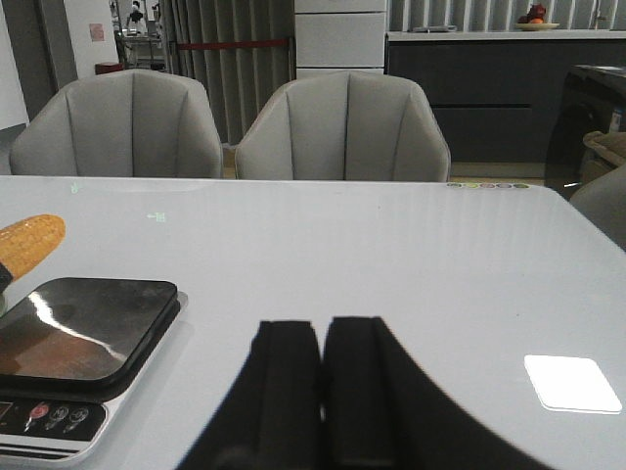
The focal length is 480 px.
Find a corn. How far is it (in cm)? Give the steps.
Location: (27, 241)
Edges: (19, 220), (43, 260)
Size in the image = √((43 - 19)² + (260 - 220)²) = 47 px
Real size ≈ 3.4 cm
Depth = focal length · real size / size in the image = 480 · 3.4 / 47 = 34.7 cm
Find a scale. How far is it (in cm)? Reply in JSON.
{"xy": [83, 327], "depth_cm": 39.7}
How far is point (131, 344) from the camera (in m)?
0.38
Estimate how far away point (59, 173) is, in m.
1.14
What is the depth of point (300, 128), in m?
1.13
